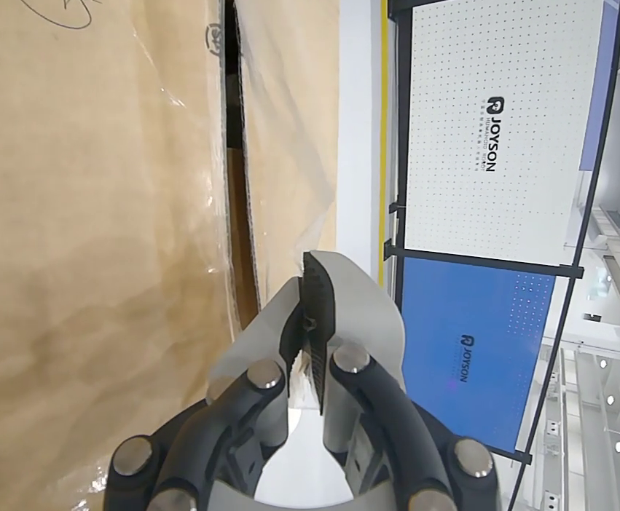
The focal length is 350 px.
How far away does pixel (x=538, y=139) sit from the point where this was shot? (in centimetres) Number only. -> 152.3
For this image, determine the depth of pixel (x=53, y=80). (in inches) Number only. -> 3.9
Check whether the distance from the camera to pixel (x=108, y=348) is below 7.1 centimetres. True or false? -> False
